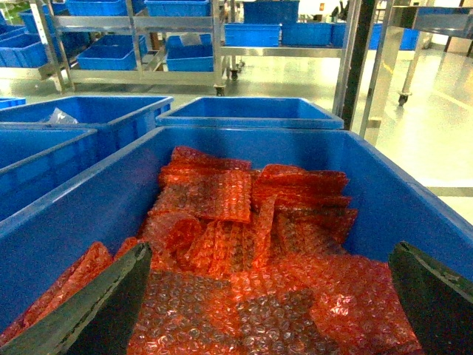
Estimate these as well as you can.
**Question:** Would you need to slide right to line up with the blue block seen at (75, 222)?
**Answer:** no

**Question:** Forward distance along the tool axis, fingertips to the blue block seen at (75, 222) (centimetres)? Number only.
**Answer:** 14.1

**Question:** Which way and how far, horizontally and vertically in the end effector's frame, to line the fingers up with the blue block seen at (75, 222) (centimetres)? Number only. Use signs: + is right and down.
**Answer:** (-16.8, 9.9)

